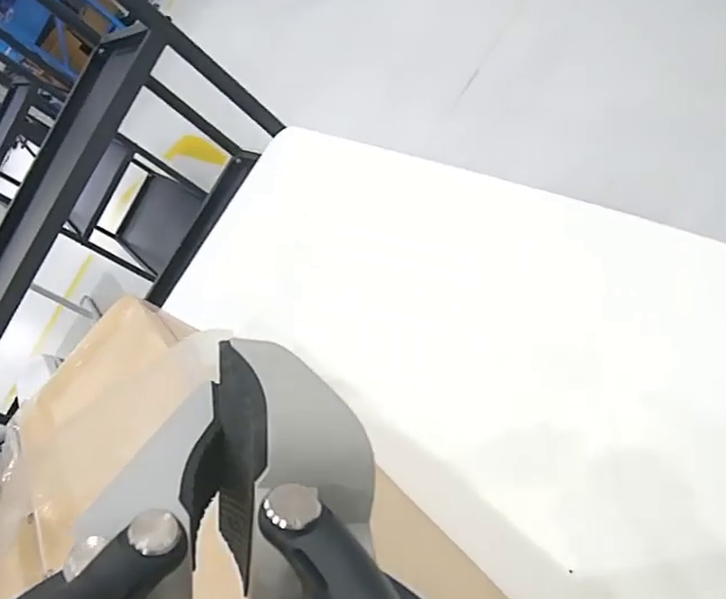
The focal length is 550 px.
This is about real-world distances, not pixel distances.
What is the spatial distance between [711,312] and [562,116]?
38.19 inches

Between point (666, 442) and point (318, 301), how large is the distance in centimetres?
27.4

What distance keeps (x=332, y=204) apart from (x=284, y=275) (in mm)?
79

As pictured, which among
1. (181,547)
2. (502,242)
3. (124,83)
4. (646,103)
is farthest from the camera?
(646,103)

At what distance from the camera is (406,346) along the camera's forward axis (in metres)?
0.394

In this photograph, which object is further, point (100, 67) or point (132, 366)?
point (100, 67)

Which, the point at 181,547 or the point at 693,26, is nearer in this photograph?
the point at 181,547

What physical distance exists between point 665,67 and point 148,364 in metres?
1.120

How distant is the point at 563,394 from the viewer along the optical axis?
31.1cm

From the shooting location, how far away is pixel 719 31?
1.067 metres

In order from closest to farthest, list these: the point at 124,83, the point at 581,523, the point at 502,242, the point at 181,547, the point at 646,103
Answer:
the point at 181,547, the point at 581,523, the point at 502,242, the point at 124,83, the point at 646,103

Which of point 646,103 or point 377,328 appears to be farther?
point 646,103

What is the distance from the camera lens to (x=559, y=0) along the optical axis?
1.336 metres

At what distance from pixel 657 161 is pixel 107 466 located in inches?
39.77

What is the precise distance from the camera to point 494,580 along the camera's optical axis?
287mm

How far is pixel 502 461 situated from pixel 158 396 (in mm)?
188

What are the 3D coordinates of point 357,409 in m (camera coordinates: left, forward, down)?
(0.005, 0.395, 0.082)

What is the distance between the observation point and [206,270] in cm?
61.8

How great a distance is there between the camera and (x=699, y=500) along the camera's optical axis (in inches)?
9.94

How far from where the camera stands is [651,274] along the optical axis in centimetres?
31.2

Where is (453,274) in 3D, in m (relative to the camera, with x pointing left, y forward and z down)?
(-0.059, 0.398, -0.013)

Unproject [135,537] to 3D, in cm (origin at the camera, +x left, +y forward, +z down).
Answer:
(3.4, 7.5, 3.6)

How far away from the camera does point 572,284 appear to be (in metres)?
0.338
